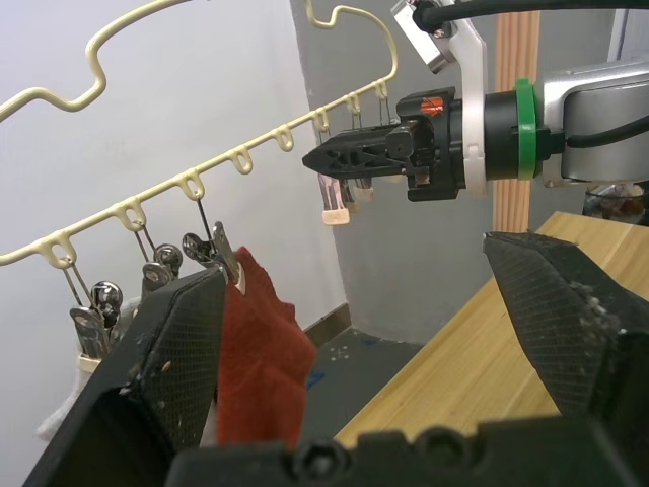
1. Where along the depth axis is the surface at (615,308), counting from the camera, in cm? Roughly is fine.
It's about 6 centimeters away.
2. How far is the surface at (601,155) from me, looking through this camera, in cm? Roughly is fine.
18 centimeters from the camera.
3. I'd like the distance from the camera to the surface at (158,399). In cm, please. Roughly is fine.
It's roughly 6 centimeters from the lens.
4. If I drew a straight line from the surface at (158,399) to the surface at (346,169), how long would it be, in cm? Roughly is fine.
It comes to 18 centimeters.
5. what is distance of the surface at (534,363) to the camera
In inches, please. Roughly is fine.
3 inches, roughly.
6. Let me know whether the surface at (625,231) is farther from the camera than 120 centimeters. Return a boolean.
False
